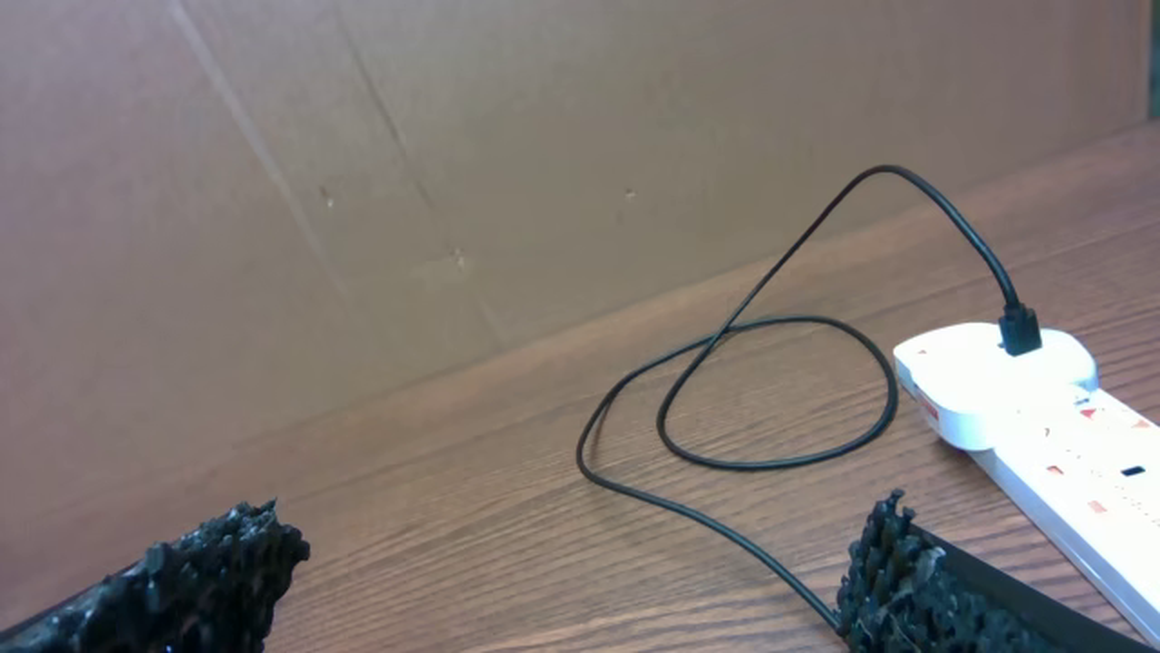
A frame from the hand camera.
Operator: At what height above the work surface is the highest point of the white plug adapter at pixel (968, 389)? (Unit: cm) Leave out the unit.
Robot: 5.3
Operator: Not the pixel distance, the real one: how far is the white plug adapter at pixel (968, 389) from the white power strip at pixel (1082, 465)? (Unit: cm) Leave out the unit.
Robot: 5.0
